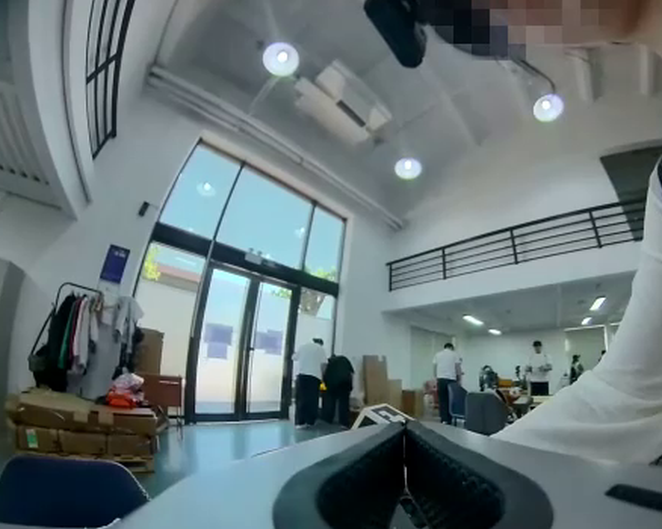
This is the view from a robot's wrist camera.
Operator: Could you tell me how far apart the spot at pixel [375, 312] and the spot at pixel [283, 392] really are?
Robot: 256.4 cm
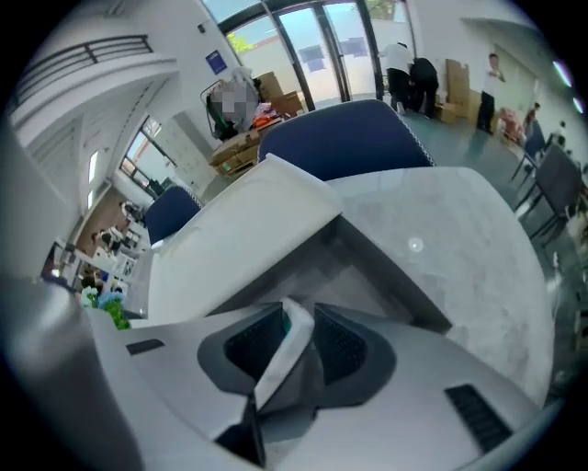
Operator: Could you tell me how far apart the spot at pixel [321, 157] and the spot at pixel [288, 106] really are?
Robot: 269.8 cm
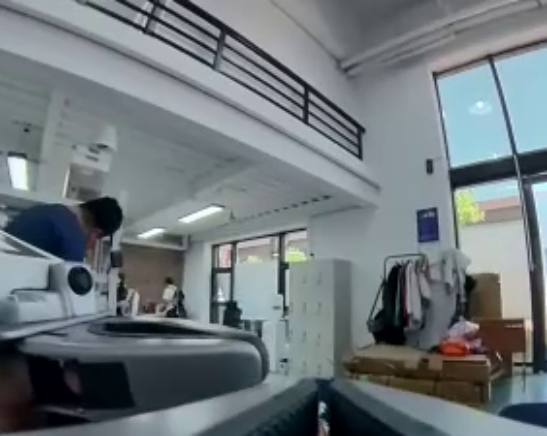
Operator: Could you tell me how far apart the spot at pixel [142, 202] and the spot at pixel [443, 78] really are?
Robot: 525.6 cm
